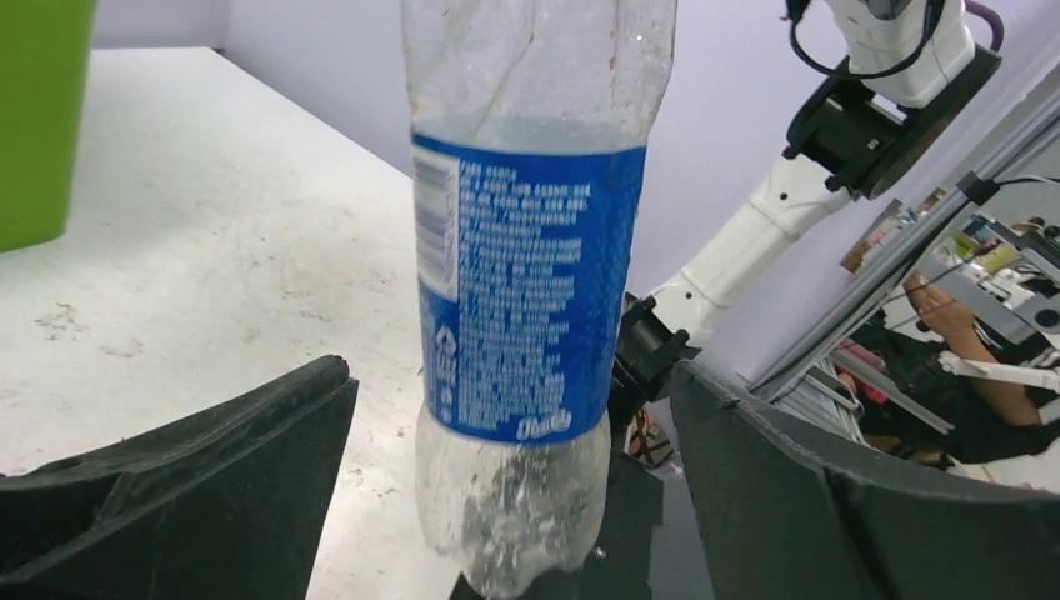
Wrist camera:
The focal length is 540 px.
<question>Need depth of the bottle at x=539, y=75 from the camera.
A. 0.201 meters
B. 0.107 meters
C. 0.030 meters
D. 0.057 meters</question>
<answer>B</answer>
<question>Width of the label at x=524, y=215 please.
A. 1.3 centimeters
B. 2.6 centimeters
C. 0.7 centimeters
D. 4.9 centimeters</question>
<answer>D</answer>
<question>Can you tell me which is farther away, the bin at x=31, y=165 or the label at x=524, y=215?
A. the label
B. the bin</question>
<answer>B</answer>
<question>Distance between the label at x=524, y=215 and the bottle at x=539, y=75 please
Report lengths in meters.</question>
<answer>0.028 meters</answer>
